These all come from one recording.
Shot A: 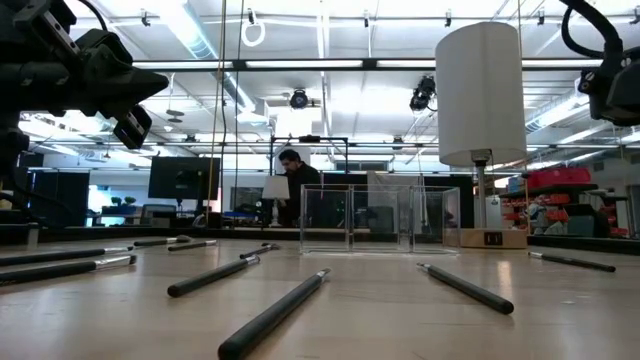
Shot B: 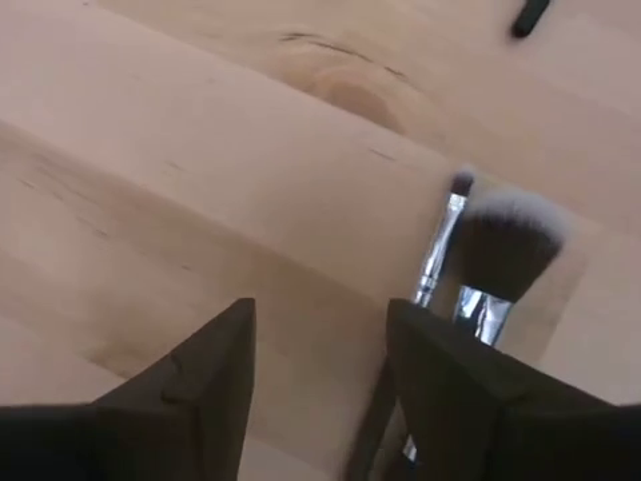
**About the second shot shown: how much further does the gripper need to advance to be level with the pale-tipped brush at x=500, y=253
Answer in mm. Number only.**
6

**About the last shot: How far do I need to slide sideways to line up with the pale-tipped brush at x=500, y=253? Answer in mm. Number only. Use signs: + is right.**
44

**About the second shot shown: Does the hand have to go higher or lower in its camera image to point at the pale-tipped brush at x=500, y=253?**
up

